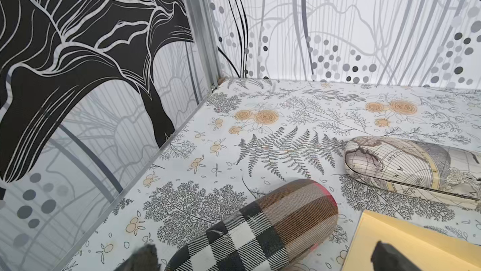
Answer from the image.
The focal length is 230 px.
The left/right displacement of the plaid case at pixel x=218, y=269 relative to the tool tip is 3.2 cm left.
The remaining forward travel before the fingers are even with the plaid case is 4.2 cm.
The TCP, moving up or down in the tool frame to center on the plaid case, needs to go 7.6 cm down.
